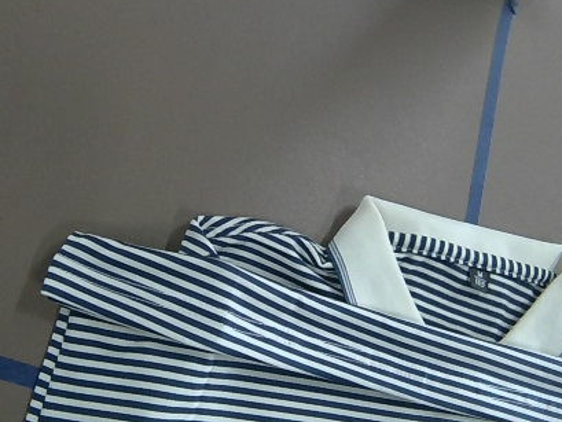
the surface at x=401, y=348 vs the surface at x=146, y=385 depth delta: 5.7 cm.
the surface at x=154, y=381 camera depth: 30.6 cm.
nearer to lens (the surface at x=327, y=230 / the surface at x=278, y=356): The surface at x=278, y=356.
depth of the surface at x=136, y=68: 35.1 cm.
lens-to-surface at x=91, y=246 distance: 30.7 cm.
